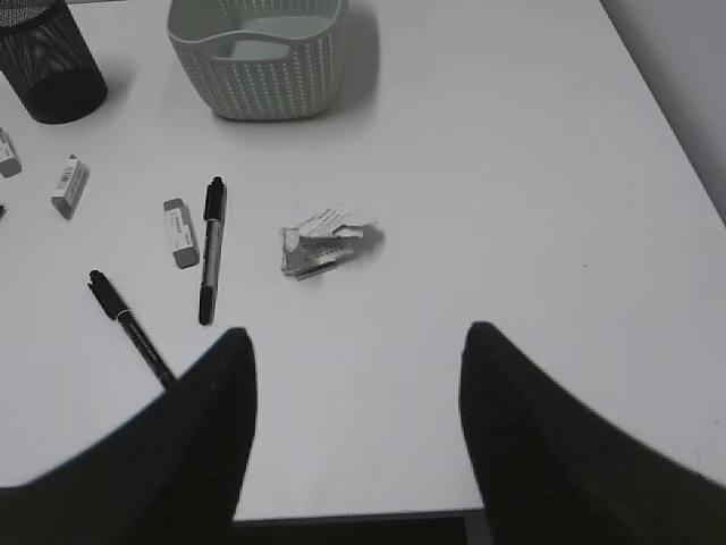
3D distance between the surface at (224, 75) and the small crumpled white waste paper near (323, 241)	17.3 centimetres
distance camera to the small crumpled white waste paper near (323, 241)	41.0 centimetres
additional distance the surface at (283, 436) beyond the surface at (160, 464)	26.6 centimetres
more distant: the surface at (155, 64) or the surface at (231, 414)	the surface at (155, 64)
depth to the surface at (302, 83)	47.4 centimetres
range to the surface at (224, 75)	46.6 centimetres
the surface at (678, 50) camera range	50.8 centimetres
